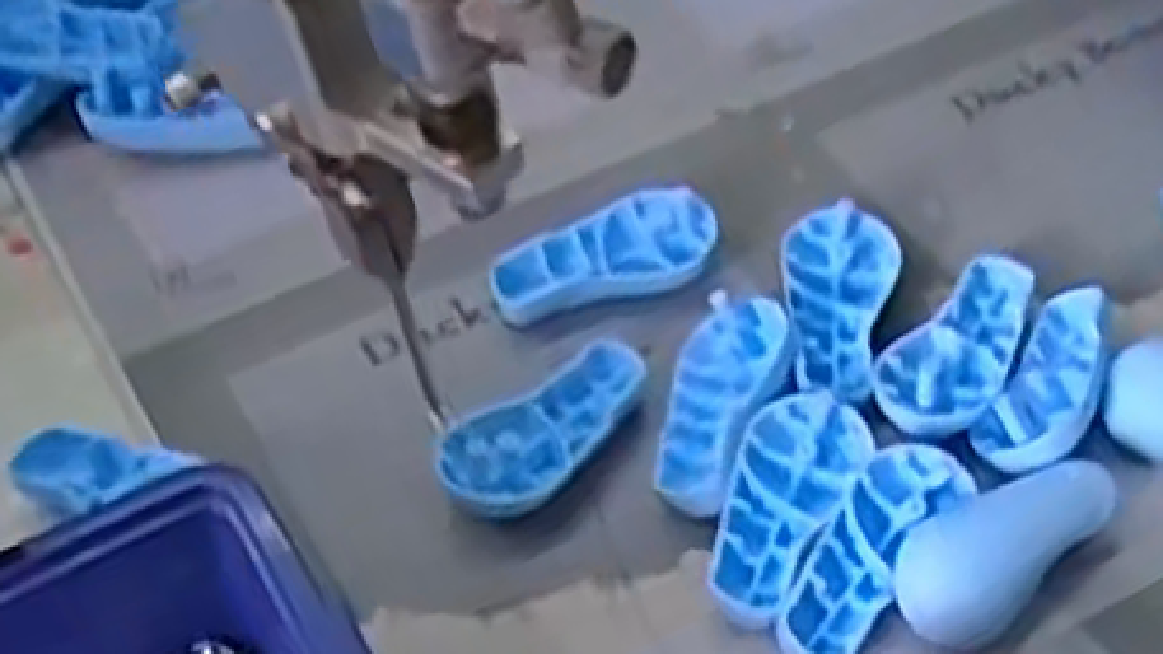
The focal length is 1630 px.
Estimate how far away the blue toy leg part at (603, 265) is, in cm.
49.3
